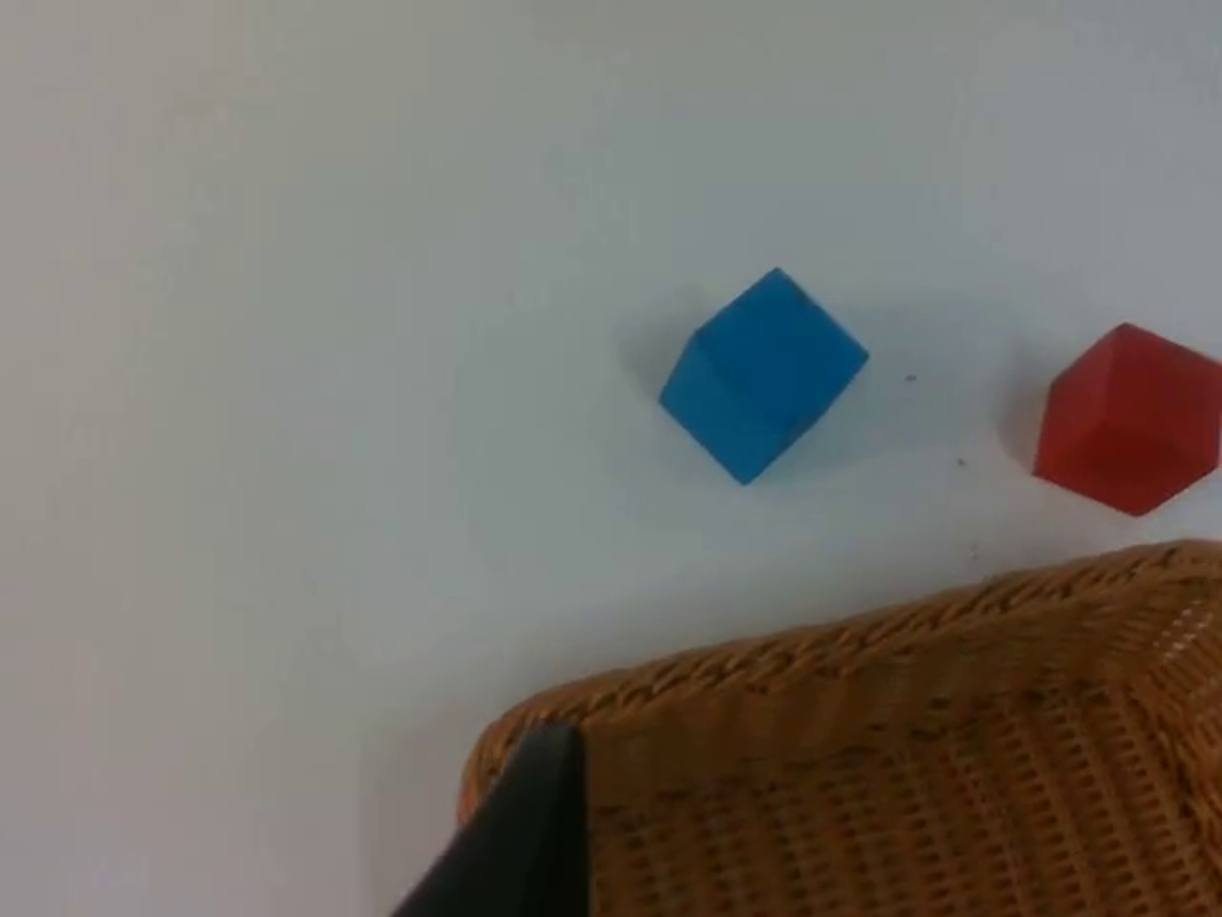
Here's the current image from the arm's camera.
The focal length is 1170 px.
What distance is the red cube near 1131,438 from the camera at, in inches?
About 17.2 in

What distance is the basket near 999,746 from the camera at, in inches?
About 16.2 in

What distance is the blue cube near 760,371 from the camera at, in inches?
About 16.4 in

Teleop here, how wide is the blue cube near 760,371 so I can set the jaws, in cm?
About 6.7 cm

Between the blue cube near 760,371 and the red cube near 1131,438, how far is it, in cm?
About 14.3 cm

